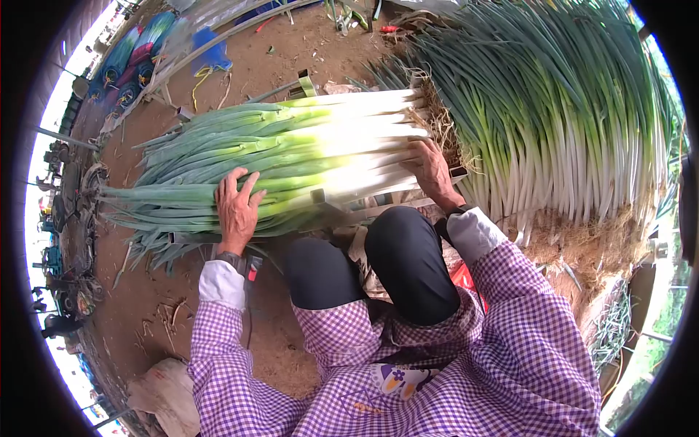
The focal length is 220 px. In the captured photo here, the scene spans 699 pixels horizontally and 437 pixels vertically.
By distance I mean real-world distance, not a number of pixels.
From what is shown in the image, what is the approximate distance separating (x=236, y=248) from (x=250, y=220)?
6.1 cm

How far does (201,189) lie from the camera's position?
384 millimetres

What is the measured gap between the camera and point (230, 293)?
31.5 centimetres

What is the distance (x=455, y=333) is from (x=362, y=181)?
352mm

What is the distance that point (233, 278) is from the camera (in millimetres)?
323

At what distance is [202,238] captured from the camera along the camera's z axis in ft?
1.579

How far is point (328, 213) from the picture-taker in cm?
61.0

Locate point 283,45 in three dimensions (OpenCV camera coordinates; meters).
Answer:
(-0.415, -0.949, 0.974)

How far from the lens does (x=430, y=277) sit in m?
0.305

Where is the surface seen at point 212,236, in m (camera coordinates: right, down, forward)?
(-0.372, 0.066, 0.490)

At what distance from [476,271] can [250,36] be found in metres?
1.654

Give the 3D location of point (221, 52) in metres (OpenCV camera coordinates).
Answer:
(-0.793, -0.932, 0.891)

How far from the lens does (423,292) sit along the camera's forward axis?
1.026 ft

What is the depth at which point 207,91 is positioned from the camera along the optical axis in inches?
38.18

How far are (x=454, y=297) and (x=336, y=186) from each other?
1.029 ft

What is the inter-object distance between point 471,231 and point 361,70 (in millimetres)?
893

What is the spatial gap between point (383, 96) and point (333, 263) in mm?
411

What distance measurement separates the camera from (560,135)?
0.435m
